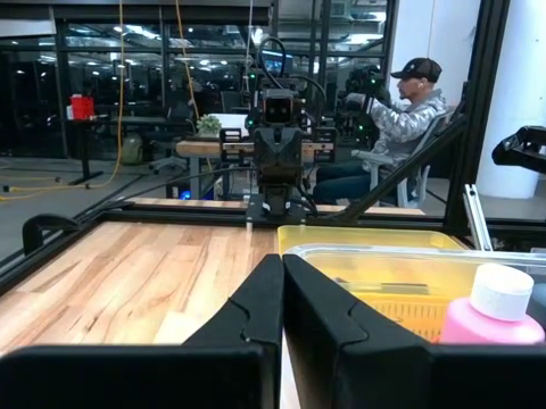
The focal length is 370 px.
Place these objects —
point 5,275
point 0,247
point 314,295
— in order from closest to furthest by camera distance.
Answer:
1. point 314,295
2. point 5,275
3. point 0,247

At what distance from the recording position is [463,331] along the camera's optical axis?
217 mm

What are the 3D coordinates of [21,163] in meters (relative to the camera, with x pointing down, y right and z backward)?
(-0.607, -3.692, -5.152)

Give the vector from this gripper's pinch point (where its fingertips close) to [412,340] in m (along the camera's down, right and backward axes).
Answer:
(0.002, 0.019, 0.049)

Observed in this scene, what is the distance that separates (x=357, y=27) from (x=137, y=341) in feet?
17.910

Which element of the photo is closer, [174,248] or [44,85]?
[174,248]

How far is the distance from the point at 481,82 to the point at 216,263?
22.41 inches

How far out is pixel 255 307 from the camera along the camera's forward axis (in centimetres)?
7.1

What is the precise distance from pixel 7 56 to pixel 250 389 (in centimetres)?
627.7

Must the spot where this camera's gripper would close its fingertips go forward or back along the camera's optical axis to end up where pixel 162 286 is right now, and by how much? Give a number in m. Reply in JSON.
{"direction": "forward", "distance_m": 0.402}

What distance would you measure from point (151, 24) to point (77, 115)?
1.628 m

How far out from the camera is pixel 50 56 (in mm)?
4809

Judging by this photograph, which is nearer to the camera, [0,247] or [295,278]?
[295,278]

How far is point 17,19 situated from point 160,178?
281.9 centimetres

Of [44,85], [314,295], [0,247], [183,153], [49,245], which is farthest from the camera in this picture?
[44,85]

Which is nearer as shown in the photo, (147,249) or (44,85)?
(147,249)

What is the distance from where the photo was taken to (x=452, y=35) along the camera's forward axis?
187.19 inches

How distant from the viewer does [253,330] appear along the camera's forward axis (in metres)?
0.062

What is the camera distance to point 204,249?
643 millimetres

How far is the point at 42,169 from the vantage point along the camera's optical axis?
4.892 m

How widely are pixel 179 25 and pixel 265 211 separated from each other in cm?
481.0

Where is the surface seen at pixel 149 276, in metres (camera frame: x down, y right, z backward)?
(0.108, -0.185, -0.540)

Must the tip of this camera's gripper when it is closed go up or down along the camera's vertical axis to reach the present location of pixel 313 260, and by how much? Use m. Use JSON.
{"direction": "down", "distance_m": 0.024}

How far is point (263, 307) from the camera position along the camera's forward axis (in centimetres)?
7.1

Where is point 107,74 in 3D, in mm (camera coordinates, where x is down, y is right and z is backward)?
(-1773, -2259, -4888)

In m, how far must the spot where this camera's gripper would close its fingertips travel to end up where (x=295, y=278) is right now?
0.023

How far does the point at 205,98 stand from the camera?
497.0 cm
